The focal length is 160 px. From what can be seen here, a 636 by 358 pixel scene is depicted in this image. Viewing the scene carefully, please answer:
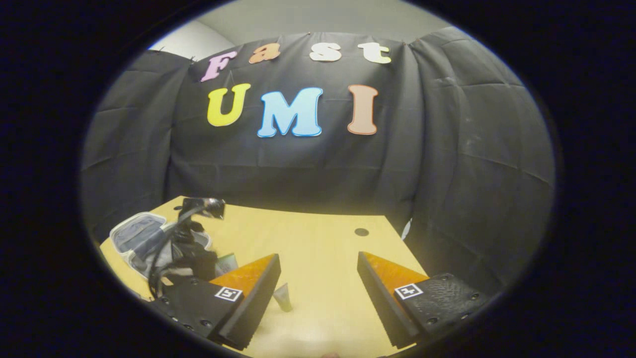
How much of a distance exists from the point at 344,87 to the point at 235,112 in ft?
1.835

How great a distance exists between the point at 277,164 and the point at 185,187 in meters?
0.696

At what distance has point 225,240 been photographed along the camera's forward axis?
0.451m

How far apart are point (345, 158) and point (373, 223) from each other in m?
0.356

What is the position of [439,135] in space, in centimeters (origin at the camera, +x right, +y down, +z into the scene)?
(55.2, -29.3, 53.0)

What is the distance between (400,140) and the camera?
2.164 feet

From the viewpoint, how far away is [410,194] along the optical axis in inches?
29.60

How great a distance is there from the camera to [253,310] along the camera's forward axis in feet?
0.207

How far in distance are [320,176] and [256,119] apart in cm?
46.2

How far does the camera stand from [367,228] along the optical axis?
59.3cm

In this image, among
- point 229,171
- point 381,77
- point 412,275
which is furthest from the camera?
point 229,171

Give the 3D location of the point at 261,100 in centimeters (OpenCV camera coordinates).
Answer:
(-27.0, -52.5, 65.6)

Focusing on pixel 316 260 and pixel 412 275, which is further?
pixel 316 260

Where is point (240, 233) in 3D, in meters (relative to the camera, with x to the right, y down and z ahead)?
(-0.257, 0.153, 0.501)

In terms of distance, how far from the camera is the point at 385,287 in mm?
77

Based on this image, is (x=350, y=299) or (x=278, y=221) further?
(x=278, y=221)

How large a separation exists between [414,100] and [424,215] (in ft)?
2.123

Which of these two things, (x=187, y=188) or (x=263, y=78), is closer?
(x=263, y=78)

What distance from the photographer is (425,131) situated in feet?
1.987

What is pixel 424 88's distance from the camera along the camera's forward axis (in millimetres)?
499

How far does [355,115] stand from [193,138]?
0.918m

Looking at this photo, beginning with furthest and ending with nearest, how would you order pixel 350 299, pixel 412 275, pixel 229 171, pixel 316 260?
pixel 229 171
pixel 316 260
pixel 350 299
pixel 412 275

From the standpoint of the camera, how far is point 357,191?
0.795 meters
